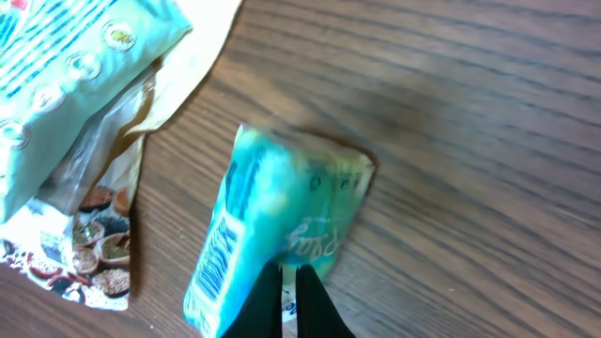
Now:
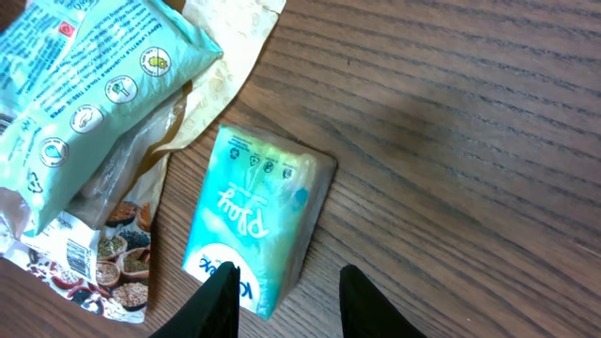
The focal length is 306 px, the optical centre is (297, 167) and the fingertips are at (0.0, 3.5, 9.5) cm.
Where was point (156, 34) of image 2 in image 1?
[117, 5]
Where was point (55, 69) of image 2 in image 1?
[10, 45]
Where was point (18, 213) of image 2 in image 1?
out of view
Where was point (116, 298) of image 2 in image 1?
[97, 285]
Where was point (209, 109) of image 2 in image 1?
[181, 87]
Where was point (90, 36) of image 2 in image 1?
[45, 8]
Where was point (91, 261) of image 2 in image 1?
[66, 248]
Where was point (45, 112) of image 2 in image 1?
[2, 91]
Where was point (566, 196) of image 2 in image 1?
[548, 160]
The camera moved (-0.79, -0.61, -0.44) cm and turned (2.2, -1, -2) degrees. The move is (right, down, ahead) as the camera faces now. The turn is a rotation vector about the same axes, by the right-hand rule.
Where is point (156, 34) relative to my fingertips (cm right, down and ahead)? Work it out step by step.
In image 1: (117, 5)
Lens distortion: small
With the camera's turn undone = (117, 5) rotated by (-2.2, 1, 2) degrees = (133, 15)
Shift in x = 133 − 156 = -23 px
Pixels from centre = 133 − 297 = -164 px
Depth = (focal length × move right − pixels from centre × move ahead) ÷ shift = (306 × (-0.79) − (-164) × (-0.44)) ÷ (-23) = (-241.74 − 72.16) ÷ (-23) = -313.9 ÷ (-23) = 13.6 cm
Right of the camera = (x − centre x) × depth ÷ focal length = (156 − 297) × 13.6 ÷ 306 = -6.3 cm
Down from the camera = (y − centre y) × depth ÷ focal length = (34 − 167) × 13.6 ÷ 306 = -5.9 cm
Offset = (right, down, depth) − fingertips = (-6.3, -5.9, 13.6) − (0.0, 3.5, 9.5) = (-6.3, -9.4, 4.1) cm
Between the fingers? no
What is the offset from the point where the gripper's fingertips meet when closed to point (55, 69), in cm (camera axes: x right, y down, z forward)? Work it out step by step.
In image 1: (10, 45)
Lens distortion: small
With the camera's turn undone = (10, 45) rotated by (-2.2, 1, 2) degrees = (28, 51)
Shift in x = 28 − 55 = -27 px
Pixels from centre = 28 − 297 = -269 px
Depth = (focal length × move right − pixels from centre × move ahead) ÷ shift = (306 × (-0.79) − (-269) × (-0.44)) ÷ (-27) = (-241.74 − 118.36) ÷ (-27) = -360.1 ÷ (-27) = 13.3 cm
Right of the camera ≈ -10.7 cm
Down from the camera ≈ -4.4 cm
Offset = (right, down, depth) − fingertips = (-10.7, -4.4, 13.3) − (0.0, 3.5, 9.5) = (-10.7, -7.9, 3.8) cm
Between the fingers? no
